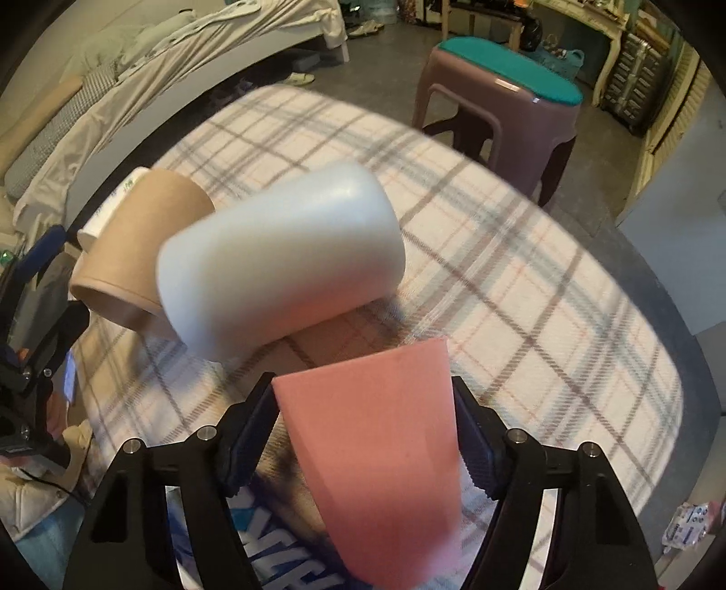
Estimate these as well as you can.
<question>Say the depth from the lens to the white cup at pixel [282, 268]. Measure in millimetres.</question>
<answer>101 millimetres</answer>
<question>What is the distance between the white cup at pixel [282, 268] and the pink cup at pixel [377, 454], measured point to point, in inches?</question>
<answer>2.9 inches</answer>
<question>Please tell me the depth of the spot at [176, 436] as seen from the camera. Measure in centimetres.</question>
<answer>14.0 centimetres</answer>
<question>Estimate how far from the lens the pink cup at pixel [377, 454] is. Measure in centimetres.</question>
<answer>8.2 centimetres</answer>
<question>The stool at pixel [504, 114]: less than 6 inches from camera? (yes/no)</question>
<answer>No</answer>
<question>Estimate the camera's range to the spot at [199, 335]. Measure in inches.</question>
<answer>4.1 inches</answer>
